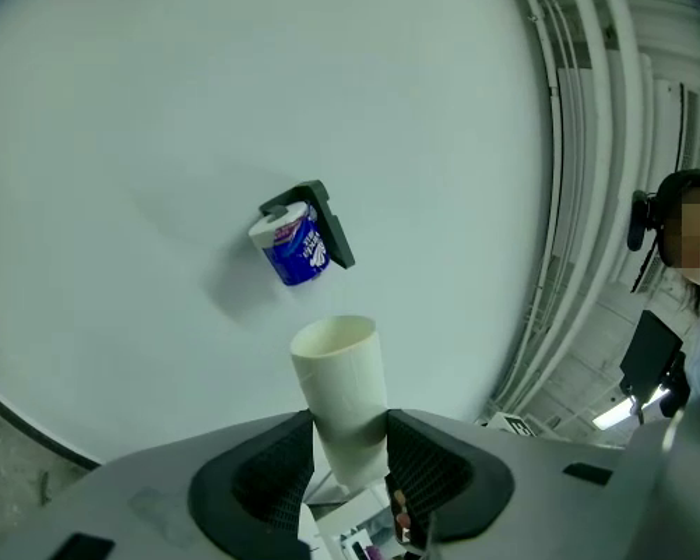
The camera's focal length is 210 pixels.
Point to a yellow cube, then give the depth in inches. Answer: I can't find the yellow cube in this picture.
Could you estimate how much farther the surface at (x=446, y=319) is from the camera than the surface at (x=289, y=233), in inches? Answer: Around 22.3 inches deeper.
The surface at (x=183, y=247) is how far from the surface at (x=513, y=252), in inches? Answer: The distance is about 54.2 inches.
